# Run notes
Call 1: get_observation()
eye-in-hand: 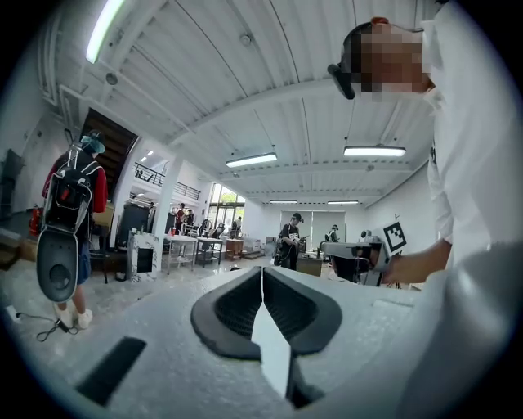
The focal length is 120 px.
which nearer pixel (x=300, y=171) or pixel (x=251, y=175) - pixel (x=300, y=171)
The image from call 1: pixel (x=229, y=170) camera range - 3.7 m
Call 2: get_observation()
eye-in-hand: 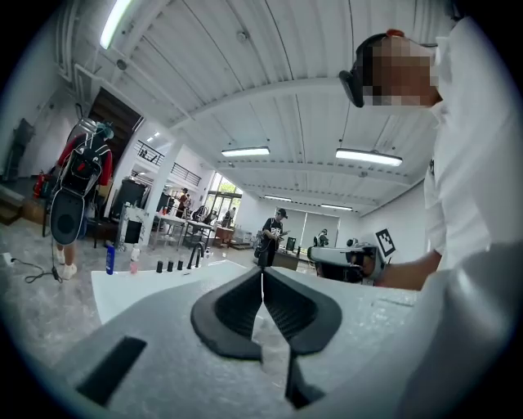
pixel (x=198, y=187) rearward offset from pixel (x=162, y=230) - 2.8 m
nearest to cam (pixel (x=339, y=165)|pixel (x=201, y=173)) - pixel (x=339, y=165)
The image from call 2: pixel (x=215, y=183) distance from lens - 5.6 m
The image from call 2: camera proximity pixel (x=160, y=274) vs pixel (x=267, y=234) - pixel (x=160, y=274)
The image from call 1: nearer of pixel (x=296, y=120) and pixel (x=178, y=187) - pixel (x=296, y=120)
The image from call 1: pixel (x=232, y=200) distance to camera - 5.2 m
